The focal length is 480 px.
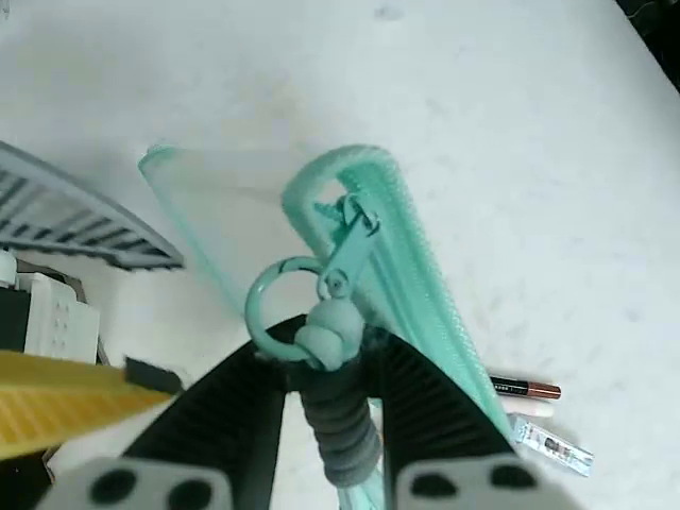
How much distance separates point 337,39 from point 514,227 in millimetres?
206

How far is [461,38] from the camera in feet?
1.330

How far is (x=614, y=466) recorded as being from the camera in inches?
13.67

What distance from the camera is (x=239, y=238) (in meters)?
0.338

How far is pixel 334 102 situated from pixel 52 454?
30.4 centimetres

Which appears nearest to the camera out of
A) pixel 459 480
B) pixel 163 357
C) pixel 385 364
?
pixel 459 480

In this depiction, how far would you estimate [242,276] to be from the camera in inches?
13.05

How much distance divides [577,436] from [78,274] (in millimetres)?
363

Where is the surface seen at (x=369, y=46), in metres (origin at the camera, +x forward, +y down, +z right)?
(0.389, -0.169, 0.015)

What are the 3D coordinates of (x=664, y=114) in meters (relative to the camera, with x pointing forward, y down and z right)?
(0.423, -0.125, 0.277)

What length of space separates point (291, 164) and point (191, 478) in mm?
299

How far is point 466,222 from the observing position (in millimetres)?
370

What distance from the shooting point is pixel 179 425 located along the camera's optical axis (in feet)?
0.296

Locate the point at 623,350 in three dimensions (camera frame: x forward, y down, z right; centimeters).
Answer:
(36.7, 7.2, 20.8)

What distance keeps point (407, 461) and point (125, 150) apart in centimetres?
32.3

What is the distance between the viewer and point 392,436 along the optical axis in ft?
0.298

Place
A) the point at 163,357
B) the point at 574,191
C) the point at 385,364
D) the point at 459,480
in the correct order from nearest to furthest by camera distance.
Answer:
1. the point at 459,480
2. the point at 385,364
3. the point at 163,357
4. the point at 574,191

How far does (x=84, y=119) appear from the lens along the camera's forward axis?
0.336 meters

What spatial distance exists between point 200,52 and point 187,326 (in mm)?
205

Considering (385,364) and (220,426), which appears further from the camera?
(385,364)

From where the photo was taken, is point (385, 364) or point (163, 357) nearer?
point (385, 364)

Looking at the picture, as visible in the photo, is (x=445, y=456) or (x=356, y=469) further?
(x=356, y=469)

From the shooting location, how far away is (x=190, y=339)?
31.7 centimetres
